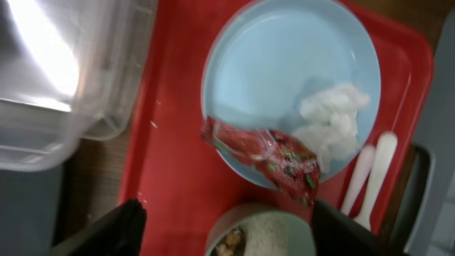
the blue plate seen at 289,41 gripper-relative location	Right 6.1 cm, up 5.0 cm, forward 16.9 cm
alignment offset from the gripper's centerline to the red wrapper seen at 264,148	Right 3.3 cm, down 3.5 cm
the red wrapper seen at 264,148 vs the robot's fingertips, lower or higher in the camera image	Higher
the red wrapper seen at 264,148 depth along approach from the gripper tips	10.8 cm
